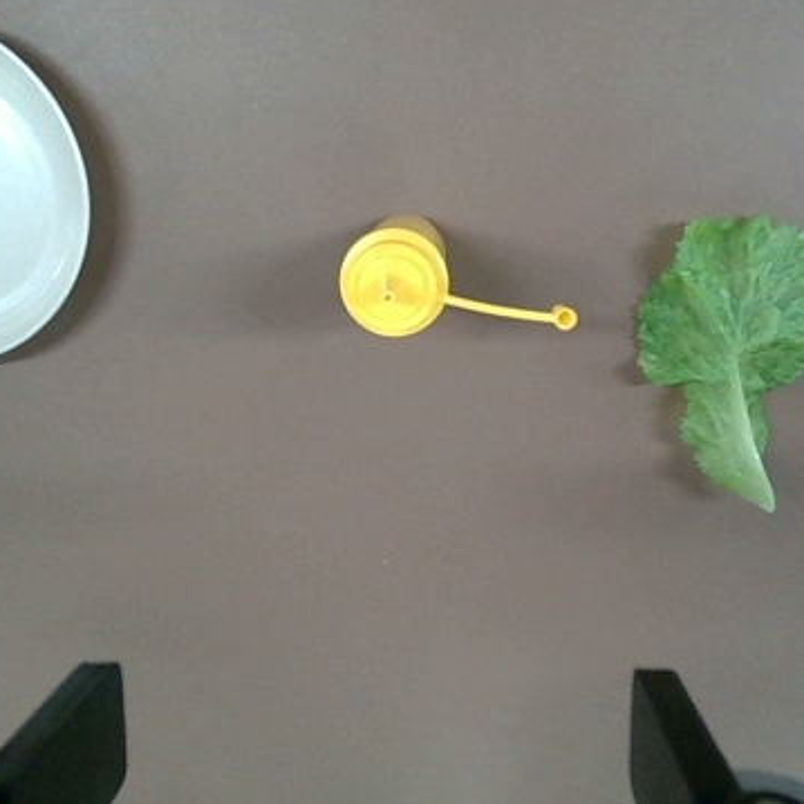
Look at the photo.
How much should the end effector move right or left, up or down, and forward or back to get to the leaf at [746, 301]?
0.190 m to the right; 0.062 m up; 0.344 m forward.
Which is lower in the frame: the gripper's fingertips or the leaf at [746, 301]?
The gripper's fingertips.
